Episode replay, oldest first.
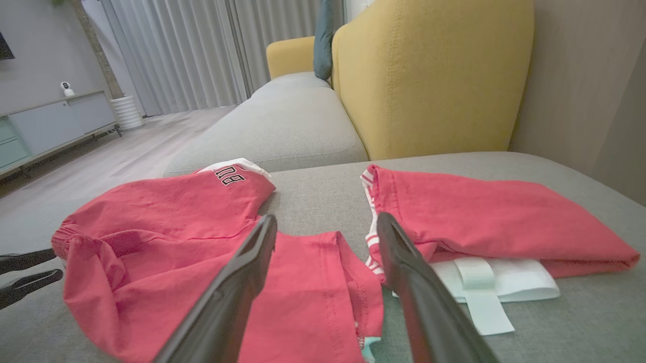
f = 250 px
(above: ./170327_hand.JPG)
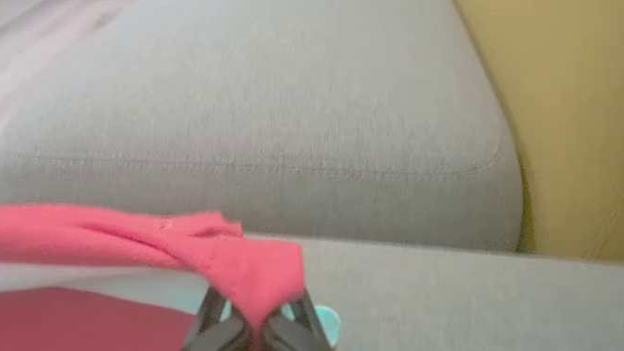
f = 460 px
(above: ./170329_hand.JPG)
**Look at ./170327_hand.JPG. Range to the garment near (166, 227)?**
Approx. 0.27 meters.

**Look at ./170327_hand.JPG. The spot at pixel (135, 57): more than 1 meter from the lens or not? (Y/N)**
Y.

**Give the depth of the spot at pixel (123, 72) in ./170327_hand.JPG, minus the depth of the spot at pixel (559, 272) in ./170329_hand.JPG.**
2.78 meters.

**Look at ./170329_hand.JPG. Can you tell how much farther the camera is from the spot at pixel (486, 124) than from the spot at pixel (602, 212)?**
Approx. 0.09 meters.

